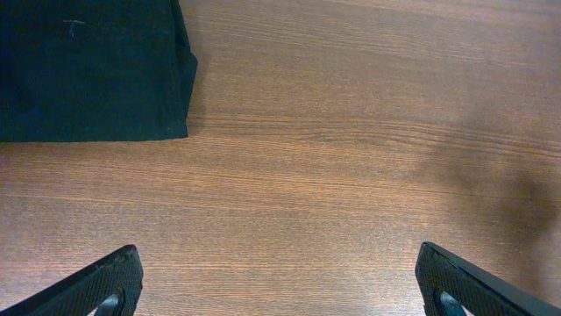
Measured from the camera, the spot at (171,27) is 39.0 centimetres away.
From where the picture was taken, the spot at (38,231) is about 31.8 centimetres away.
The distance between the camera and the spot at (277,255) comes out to 34.0 centimetres.
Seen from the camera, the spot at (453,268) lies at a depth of 7.6 centimetres.
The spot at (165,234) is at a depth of 33.3 centimetres.
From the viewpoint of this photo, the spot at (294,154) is 39.0 centimetres away.
